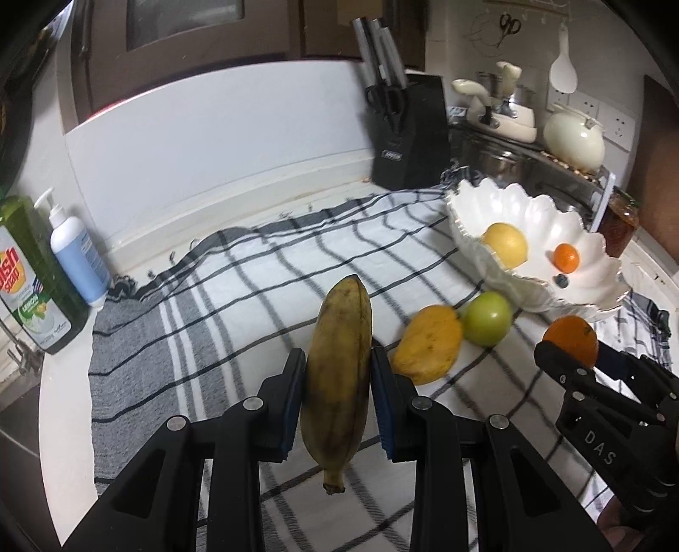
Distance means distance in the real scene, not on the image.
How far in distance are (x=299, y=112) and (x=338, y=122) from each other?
0.264 ft

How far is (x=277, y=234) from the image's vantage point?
0.348 m

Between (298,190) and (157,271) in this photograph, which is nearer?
(157,271)

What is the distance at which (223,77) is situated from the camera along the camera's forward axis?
255 mm

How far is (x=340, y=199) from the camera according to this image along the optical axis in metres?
0.430

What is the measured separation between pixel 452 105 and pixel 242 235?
542 mm

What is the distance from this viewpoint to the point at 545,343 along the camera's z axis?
12.7cm

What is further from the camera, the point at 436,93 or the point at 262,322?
the point at 436,93

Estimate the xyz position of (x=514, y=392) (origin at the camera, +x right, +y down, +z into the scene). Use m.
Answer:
(0.156, 0.091, 0.176)

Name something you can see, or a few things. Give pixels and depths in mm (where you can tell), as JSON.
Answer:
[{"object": "checked cloth", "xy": [238, 297], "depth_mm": 270}, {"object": "brown-spotted banana", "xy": [338, 361], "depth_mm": 105}, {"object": "pump bottle", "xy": [77, 255]}]

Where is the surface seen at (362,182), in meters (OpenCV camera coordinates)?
(0.051, -0.209, 0.488)

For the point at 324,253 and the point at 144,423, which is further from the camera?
the point at 324,253

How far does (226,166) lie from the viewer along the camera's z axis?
35.0 cm

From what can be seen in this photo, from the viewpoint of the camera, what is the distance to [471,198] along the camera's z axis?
0.335 m

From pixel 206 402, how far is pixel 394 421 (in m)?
0.179

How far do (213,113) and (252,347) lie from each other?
32.8 cm

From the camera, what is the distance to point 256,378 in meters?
0.202

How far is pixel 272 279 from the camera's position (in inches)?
11.36
